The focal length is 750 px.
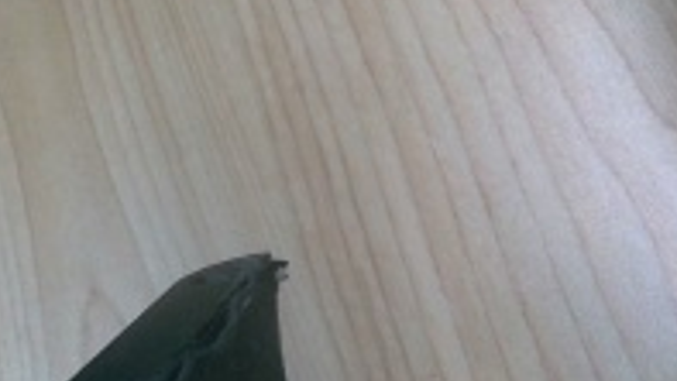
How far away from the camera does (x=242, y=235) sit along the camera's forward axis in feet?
0.549

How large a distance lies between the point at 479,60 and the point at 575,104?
0.080 ft

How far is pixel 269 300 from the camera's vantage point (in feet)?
0.318

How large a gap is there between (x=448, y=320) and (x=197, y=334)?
7.8cm

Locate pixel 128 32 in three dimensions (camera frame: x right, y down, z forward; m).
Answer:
(-0.049, -0.037, 0.198)

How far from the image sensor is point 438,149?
0.162 m

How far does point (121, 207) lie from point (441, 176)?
0.235 feet

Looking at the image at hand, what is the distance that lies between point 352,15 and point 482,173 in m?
0.052

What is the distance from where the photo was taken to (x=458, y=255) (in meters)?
0.152

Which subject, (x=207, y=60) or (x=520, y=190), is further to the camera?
(x=207, y=60)

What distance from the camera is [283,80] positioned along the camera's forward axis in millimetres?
180

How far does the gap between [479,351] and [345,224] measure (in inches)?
1.57

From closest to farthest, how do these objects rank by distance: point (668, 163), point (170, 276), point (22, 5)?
1. point (668, 163)
2. point (170, 276)
3. point (22, 5)

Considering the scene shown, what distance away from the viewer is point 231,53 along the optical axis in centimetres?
18.7

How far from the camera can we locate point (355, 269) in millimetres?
157

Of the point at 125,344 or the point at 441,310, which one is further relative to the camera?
the point at 441,310

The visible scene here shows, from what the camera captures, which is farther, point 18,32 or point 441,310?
point 18,32

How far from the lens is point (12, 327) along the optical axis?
17.4 centimetres

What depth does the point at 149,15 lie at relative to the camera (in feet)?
0.650

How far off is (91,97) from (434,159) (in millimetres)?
85

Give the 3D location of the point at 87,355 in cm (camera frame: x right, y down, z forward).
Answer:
(-5.1, 3.5, 16.6)

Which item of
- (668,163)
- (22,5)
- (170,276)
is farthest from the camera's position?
(22,5)

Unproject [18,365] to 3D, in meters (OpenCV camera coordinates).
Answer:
(-0.065, 0.037, 0.170)
